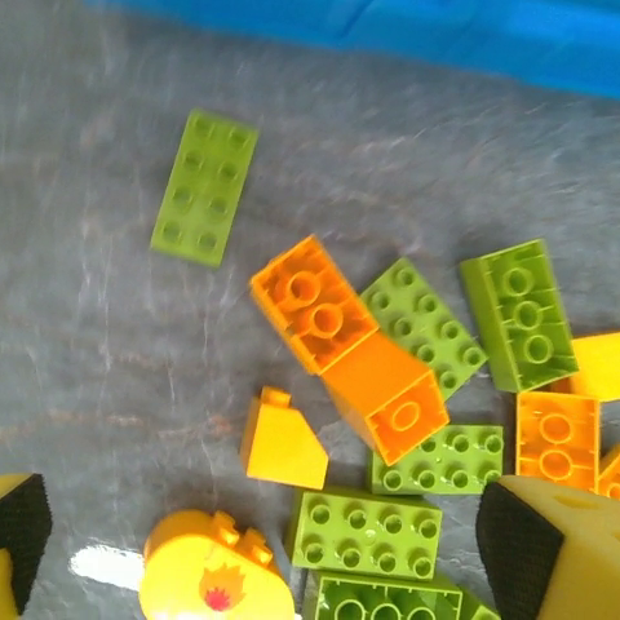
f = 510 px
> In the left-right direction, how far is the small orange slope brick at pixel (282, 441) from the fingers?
0.7 centimetres to the right
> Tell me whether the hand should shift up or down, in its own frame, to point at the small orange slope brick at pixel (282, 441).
down
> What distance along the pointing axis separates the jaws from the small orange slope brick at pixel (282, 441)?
8.9 centimetres
